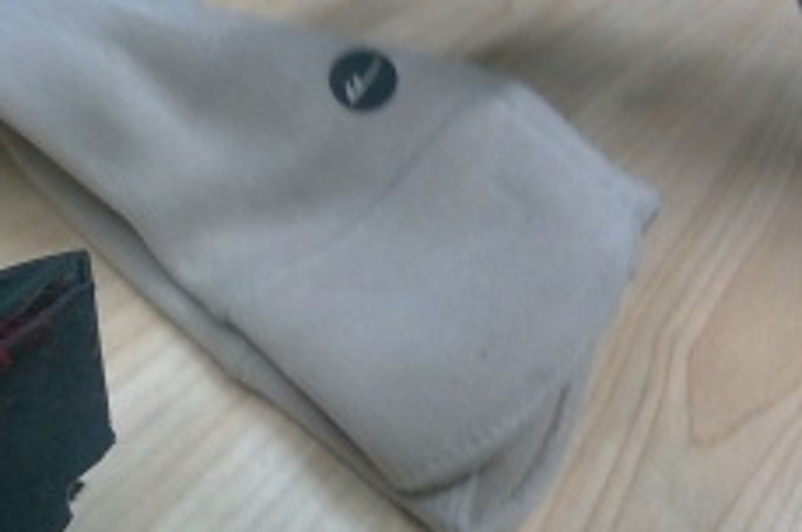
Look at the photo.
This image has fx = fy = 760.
object width the small round black logo = 1.5 centimeters.
